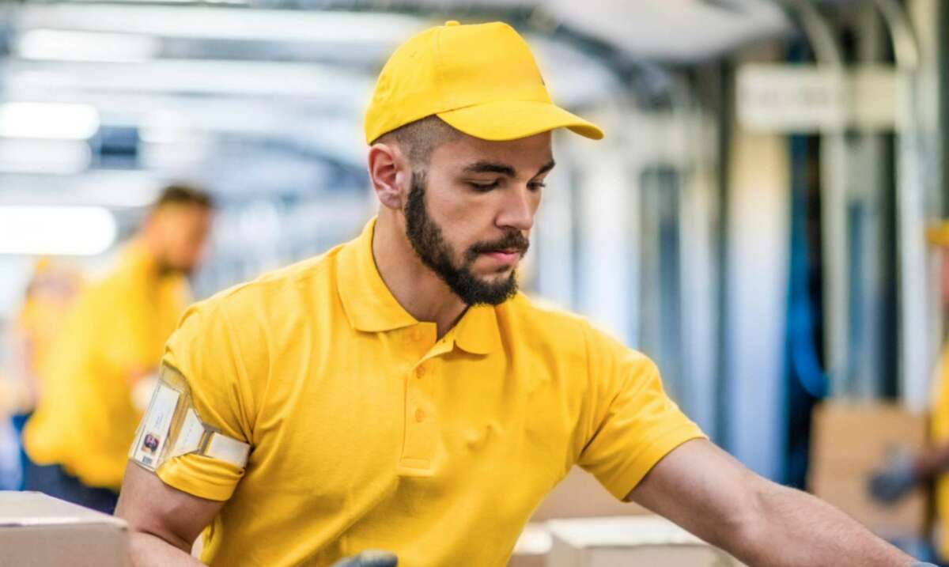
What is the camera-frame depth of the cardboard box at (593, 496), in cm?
318.8
